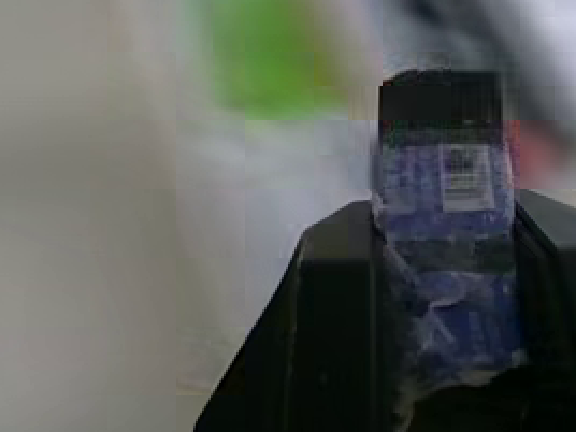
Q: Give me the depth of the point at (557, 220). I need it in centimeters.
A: Approximately 8.1 centimeters.
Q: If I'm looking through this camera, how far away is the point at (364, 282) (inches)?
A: Its depth is about 2.8 inches.
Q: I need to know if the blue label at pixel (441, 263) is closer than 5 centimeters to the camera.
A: No
